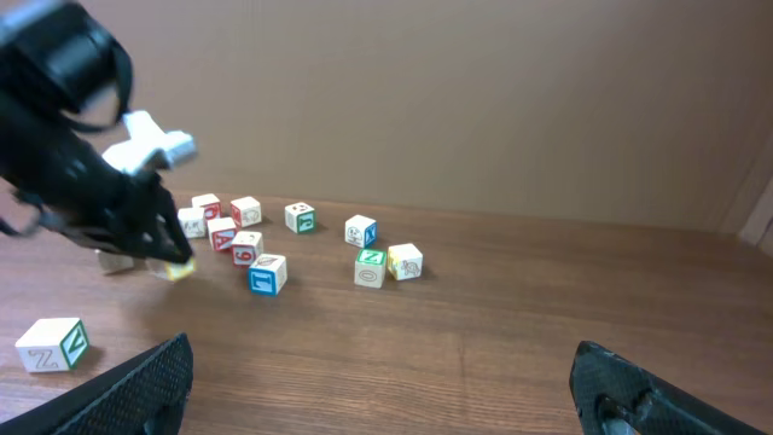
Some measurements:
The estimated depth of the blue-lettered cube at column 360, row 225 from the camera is 50.9 centimetres.
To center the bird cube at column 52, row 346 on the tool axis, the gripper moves 25.2 centimetres left and 14.1 centimetres down.
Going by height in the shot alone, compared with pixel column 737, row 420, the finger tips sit higher.
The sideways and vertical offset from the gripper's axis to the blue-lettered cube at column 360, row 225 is 3.2 centimetres left and 15.1 centimetres down.
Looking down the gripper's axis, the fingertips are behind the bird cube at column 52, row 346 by 15.3 centimetres.
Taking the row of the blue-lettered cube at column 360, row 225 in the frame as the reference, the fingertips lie below it.
